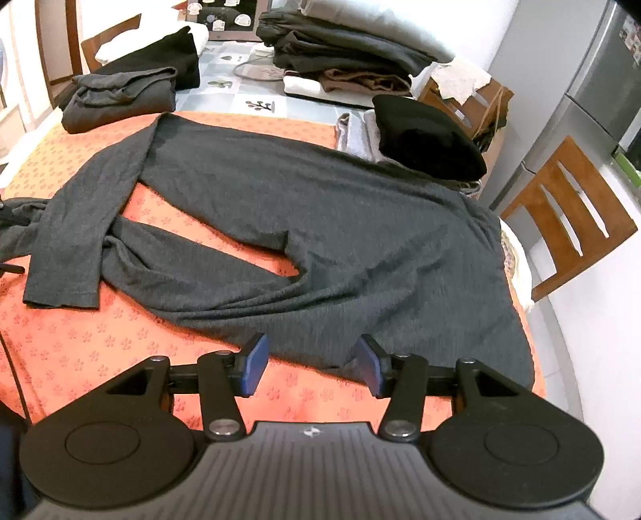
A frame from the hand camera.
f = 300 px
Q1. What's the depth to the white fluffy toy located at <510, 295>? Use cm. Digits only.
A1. Not visible.

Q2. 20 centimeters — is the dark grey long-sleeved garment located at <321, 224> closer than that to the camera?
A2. No.

